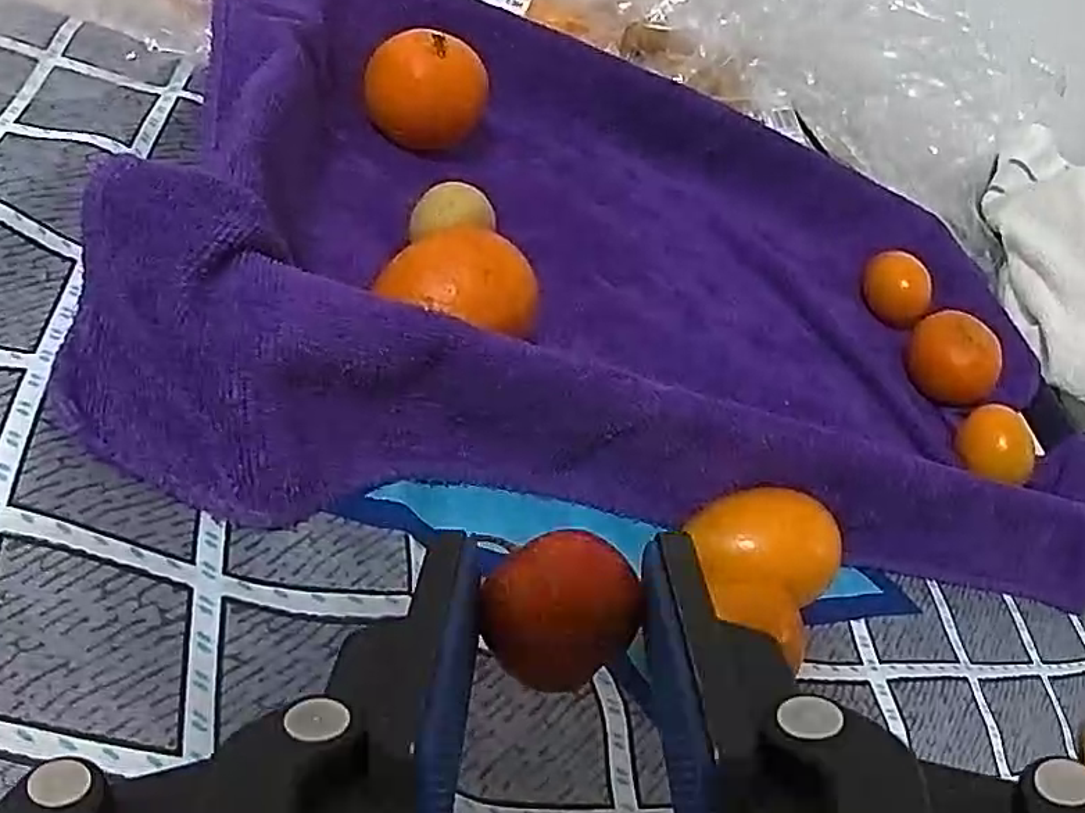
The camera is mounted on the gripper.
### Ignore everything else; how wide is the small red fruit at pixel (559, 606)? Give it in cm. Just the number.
2.2

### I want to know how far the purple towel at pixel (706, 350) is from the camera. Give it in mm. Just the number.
274

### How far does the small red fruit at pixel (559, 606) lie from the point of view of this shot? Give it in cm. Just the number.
10.7

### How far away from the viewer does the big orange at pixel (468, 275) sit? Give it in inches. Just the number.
7.2

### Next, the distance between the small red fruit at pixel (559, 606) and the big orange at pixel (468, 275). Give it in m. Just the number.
0.092

